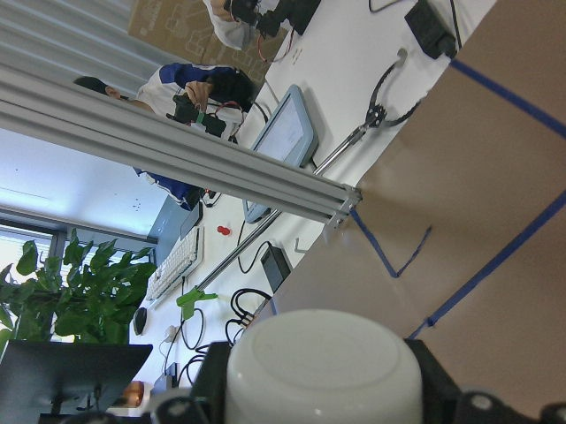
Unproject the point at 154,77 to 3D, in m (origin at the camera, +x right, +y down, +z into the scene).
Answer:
(-0.477, -0.494, 1.503)

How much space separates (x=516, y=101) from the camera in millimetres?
449

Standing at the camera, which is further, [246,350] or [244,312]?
[244,312]

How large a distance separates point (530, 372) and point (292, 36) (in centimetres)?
99.0

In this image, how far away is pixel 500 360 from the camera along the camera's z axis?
1.305 feet

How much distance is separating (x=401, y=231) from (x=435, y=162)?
9.9 centimetres

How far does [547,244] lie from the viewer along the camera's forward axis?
0.389m

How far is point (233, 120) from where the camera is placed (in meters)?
1.291

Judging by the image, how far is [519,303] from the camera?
39.7 cm

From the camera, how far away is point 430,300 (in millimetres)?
479

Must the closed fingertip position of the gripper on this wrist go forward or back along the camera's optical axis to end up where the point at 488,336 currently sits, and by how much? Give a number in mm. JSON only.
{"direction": "forward", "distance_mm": 254}

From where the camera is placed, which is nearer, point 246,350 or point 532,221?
point 246,350

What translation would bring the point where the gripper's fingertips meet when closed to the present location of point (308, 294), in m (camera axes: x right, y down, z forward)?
(0.026, 0.077, 0.510)

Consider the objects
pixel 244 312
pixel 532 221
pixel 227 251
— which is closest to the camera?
pixel 532 221

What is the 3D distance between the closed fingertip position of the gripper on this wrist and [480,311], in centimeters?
33.2

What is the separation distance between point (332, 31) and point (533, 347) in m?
0.794

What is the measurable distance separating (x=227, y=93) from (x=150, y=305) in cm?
82.6

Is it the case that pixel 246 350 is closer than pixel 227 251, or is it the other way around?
pixel 246 350

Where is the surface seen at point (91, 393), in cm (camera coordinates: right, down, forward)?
(-51.0, 48.0, 108.2)

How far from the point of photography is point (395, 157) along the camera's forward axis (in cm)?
57.9

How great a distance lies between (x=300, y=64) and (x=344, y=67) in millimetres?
199

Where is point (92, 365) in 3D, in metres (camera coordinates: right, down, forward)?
(-0.465, 0.371, 0.992)

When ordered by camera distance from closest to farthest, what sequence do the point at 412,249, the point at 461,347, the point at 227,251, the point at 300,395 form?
the point at 300,395, the point at 461,347, the point at 412,249, the point at 227,251

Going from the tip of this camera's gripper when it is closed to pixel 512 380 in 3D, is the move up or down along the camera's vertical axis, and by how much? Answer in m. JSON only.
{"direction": "down", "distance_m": 0.101}

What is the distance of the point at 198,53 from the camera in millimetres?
2759

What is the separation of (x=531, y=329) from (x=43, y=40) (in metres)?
3.416

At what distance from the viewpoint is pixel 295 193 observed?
56.5cm
